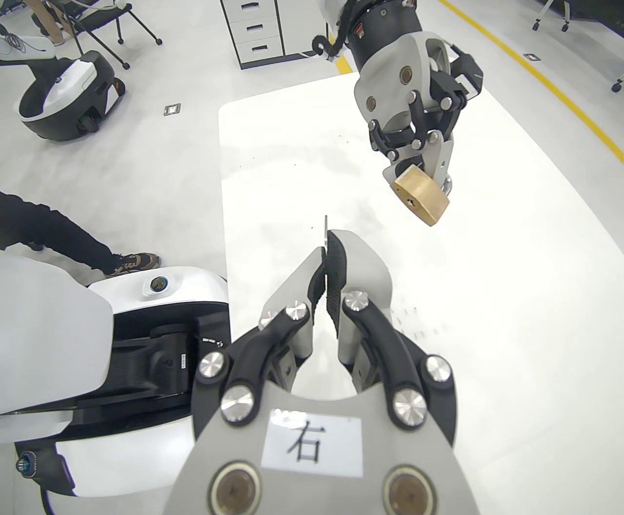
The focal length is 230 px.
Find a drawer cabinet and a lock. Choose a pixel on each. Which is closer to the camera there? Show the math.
Drawer cabinet: at (255, 29), depth ≈ 167.1 cm
Lock: at (422, 194), depth ≈ 18.0 cm
Compare the depths: 18.0 < 167.1
Closer: lock
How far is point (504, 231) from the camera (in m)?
0.333
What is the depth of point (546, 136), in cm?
137.7
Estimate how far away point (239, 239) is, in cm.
38.4
